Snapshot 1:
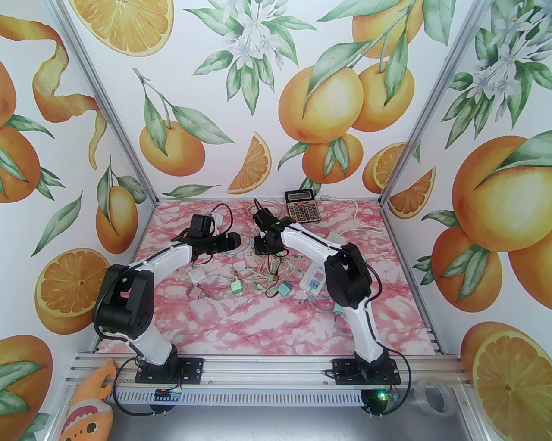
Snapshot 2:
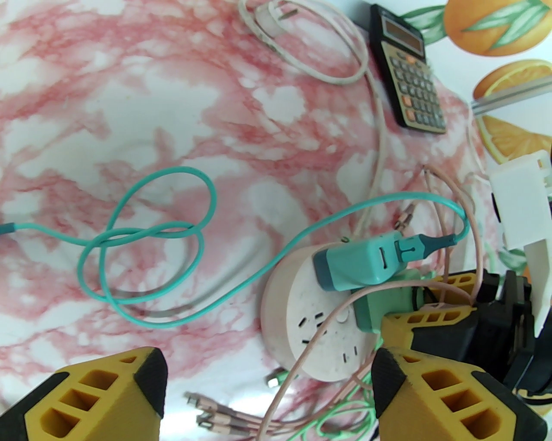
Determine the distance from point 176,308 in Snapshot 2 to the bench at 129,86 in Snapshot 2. 5.9 in.
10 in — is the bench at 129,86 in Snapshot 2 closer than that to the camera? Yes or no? Yes.
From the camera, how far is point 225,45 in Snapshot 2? 8.1 in.
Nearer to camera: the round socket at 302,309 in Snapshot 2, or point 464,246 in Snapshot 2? The round socket at 302,309 in Snapshot 2.
